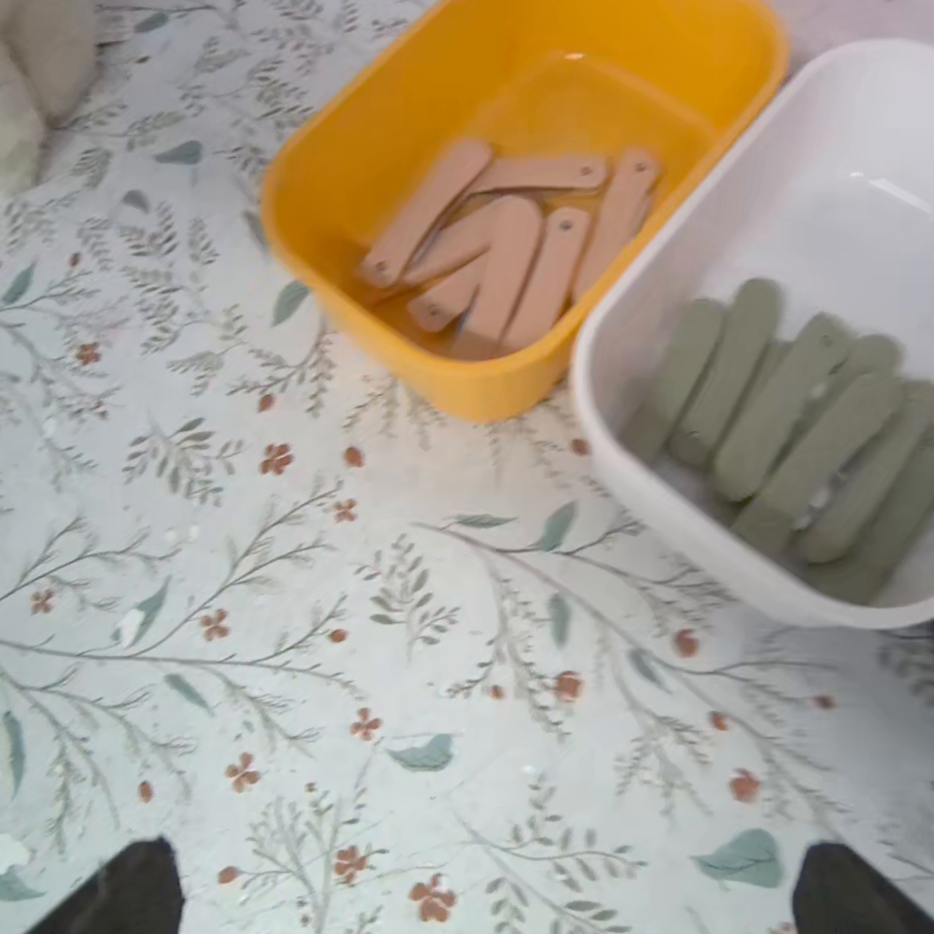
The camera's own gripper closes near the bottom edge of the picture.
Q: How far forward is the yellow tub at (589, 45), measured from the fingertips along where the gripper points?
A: Around 39.3 cm
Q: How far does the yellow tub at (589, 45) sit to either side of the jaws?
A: Right by 5.6 cm
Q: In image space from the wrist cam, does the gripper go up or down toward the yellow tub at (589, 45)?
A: Up
